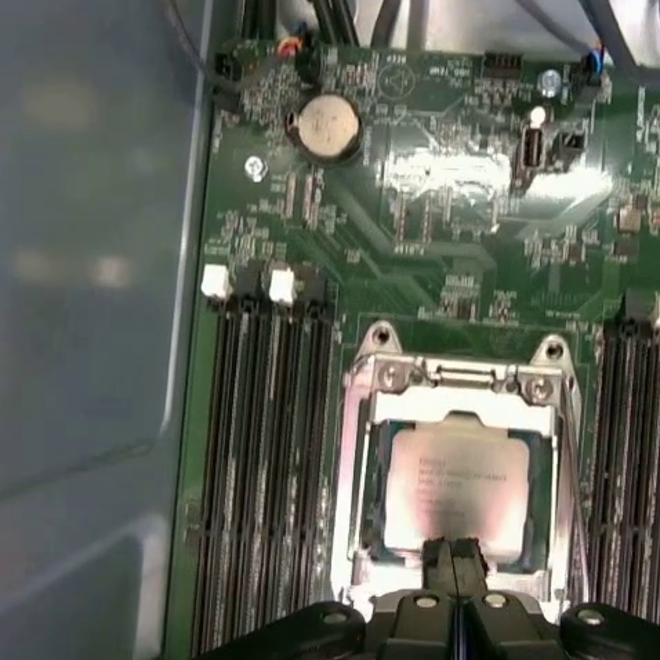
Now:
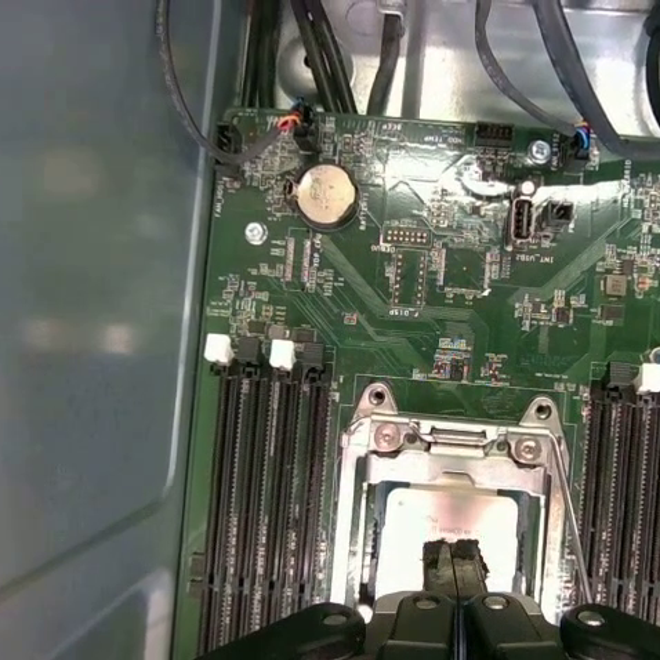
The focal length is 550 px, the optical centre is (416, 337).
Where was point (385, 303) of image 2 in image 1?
[390, 239]
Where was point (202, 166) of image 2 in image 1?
[200, 97]
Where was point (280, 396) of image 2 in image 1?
[281, 335]
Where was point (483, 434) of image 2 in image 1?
[492, 373]
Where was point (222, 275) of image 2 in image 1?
[221, 212]
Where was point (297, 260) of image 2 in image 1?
[298, 196]
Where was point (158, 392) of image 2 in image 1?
[153, 326]
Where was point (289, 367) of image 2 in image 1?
[289, 302]
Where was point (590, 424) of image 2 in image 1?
[603, 364]
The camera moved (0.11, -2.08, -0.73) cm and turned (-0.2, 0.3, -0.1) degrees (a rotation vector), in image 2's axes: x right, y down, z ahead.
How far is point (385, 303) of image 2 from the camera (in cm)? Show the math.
Same point in image 1: (390, 239)
Lens distortion: small
Without the rotation = (390, 239) rotated by (0.2, -0.3, 0.1) degrees = (387, 237)
Shift in y = 237 - 303 = -66 px
Pixels from centre = 237 - 337 = -100 px
Depth = (focal length × move down - pixels from centre × move ahead) / shift = (550 × (-2.08) - (-100) × (-0.73)) / (-66) = (-1144 - 73) / (-66) = -1217 / (-66) = 18.4 cm
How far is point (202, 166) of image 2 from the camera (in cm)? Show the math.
Same point in image 1: (200, 97)
Lens distortion: small
Without the rotation = (200, 97) rotated by (0.2, -0.3, 0.1) degrees = (197, 94)
Shift in y = 94 - 166 = -72 px
Pixels from centre = 94 - 337 = -243 px
Depth = (focal length × move down - pixels from centre × move ahead) / shift = (550 × (-2.08) - (-243) × (-0.73)) / (-72) = (-1144 - 177.39) / (-72) = -1321.39 / (-72) = 18.4 cm
